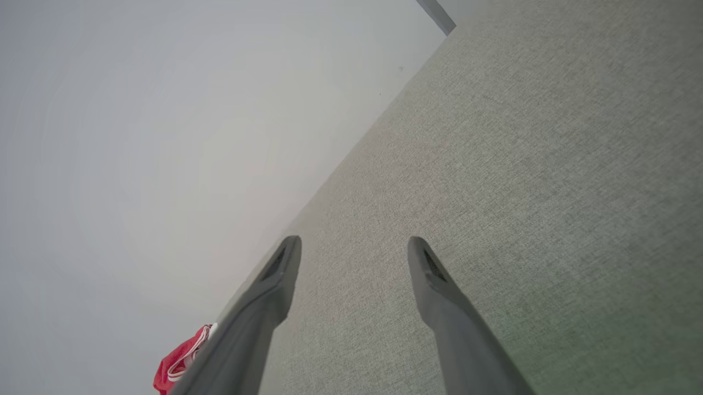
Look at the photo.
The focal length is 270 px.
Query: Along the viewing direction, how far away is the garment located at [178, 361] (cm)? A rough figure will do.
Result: 46 cm.
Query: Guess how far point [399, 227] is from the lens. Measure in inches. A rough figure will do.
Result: 9 in.
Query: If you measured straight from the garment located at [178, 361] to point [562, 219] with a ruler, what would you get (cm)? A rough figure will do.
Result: 59 cm.
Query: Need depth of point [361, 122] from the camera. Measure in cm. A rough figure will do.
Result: 63 cm.
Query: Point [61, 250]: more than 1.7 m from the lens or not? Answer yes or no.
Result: No.
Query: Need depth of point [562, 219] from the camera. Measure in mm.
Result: 136 mm.
